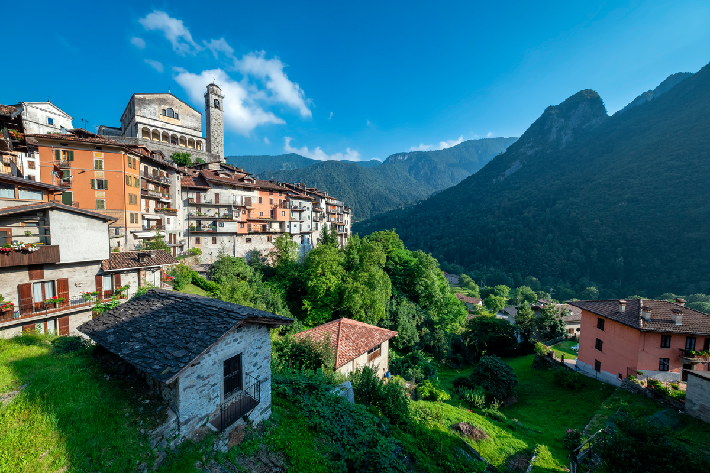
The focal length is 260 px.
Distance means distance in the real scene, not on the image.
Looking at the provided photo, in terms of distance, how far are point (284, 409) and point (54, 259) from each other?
50.7 ft

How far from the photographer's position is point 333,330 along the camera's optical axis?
19.9 meters

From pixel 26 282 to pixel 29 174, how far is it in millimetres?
15189

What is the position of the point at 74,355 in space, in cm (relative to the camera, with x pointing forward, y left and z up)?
(916, 991, -422)

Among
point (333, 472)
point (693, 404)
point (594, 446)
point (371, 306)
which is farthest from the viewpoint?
point (371, 306)

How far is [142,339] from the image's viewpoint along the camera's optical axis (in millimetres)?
7484

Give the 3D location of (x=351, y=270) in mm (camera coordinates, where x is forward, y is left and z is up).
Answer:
(33438, 497, -4394)

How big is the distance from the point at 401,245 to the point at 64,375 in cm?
4321

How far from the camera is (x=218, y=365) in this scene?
7.49 meters

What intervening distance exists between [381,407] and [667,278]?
111m

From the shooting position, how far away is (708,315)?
20.1 m

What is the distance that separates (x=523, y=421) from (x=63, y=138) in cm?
4344

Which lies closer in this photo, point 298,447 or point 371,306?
point 298,447

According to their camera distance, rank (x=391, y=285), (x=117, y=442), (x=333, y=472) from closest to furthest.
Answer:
(x=117, y=442)
(x=333, y=472)
(x=391, y=285)

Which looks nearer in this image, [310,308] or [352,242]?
[310,308]

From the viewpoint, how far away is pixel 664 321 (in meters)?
19.5

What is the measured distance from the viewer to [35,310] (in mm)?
14312

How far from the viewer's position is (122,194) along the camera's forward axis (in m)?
25.0

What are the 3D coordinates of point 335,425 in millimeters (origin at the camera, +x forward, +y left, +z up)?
(9383, 697, -6851)

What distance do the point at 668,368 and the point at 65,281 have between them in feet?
135

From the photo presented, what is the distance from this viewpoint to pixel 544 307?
36.0 metres

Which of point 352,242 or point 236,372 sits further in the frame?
point 352,242

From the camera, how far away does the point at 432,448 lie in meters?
11.0
